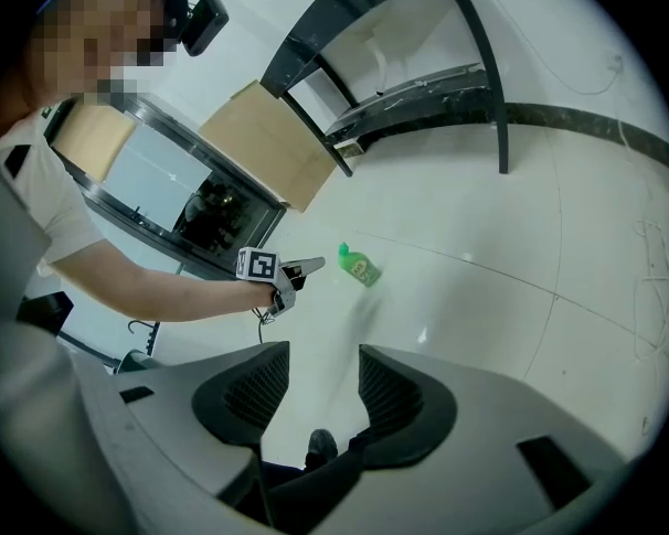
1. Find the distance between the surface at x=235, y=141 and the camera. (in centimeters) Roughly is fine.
86 cm.
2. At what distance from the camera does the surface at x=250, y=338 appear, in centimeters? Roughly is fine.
103 cm.
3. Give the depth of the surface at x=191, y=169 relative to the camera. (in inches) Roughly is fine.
39 in.
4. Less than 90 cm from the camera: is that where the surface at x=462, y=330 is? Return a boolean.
True
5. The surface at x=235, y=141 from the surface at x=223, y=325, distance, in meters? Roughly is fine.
1.25 m.
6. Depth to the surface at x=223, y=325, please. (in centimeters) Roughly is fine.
94 cm.
